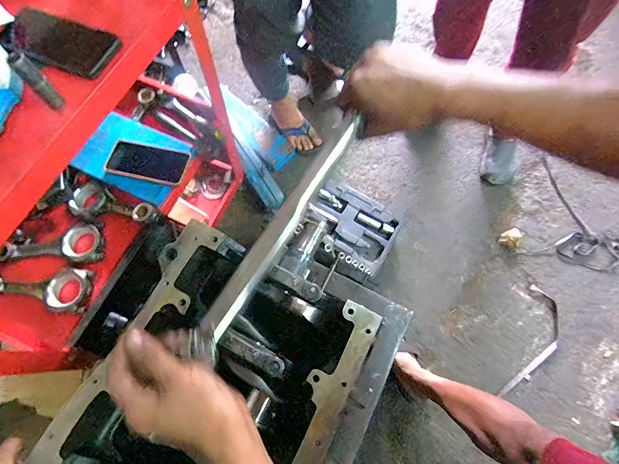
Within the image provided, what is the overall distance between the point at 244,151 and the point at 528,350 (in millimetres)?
1091

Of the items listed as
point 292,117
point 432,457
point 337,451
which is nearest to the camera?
point 337,451

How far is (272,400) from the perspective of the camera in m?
0.42

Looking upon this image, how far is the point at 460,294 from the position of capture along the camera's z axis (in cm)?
111.4

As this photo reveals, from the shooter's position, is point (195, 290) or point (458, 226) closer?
point (195, 290)

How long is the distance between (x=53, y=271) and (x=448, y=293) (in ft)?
3.49

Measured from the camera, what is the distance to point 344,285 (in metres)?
0.77

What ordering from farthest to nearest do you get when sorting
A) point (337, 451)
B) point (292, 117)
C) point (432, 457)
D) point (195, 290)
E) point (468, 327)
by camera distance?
point (292, 117) → point (468, 327) → point (432, 457) → point (337, 451) → point (195, 290)

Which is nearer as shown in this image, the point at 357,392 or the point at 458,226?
the point at 357,392

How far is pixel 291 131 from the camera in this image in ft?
4.03

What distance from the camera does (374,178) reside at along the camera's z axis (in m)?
1.25

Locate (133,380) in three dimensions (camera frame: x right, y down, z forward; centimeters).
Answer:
(-15.6, 13.1, 29.8)

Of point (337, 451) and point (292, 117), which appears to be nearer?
point (337, 451)

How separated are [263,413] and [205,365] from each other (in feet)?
0.51

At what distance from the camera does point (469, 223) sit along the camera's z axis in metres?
1.19

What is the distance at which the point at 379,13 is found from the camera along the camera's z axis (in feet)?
2.32

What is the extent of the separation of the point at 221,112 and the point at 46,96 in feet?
1.35

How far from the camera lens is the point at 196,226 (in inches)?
17.97

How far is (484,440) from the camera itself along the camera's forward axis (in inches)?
25.77

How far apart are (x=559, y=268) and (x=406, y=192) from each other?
575 mm

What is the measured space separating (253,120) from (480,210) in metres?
0.87

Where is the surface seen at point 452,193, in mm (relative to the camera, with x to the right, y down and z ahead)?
(502, -135, 1213)

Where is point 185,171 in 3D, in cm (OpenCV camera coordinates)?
(-25.9, -12.6, 70.6)
